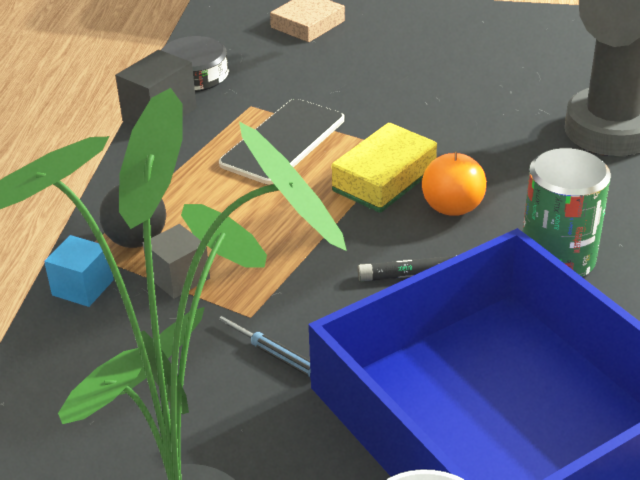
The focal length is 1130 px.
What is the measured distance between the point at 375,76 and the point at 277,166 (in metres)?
0.826

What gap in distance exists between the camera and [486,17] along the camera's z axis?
151.4 centimetres

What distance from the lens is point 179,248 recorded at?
1.073 meters

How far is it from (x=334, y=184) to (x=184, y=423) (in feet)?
1.154

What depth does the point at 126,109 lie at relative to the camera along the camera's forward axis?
1.317 m

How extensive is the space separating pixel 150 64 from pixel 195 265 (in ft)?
2.390

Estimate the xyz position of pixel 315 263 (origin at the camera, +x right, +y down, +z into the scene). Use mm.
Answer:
(-4, 23, 1120)

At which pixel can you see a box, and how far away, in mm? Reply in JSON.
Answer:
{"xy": [307, 18], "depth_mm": 1474}

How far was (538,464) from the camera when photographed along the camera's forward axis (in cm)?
91.0

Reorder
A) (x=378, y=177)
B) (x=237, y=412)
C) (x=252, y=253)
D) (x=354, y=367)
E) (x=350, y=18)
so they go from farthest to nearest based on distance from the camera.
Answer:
(x=350, y=18), (x=378, y=177), (x=237, y=412), (x=354, y=367), (x=252, y=253)

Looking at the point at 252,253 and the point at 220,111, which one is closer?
the point at 252,253

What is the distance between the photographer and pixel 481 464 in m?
0.912

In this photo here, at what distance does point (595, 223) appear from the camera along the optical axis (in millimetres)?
1051

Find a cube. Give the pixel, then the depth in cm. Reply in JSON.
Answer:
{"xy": [78, 271], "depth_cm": 105.2}

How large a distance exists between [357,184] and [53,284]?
12.86 inches

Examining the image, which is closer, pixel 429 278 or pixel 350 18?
pixel 429 278

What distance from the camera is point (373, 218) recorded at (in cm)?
117.5

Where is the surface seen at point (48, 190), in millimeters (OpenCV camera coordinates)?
(-548, -100, 2275)

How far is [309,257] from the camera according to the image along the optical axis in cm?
112.7
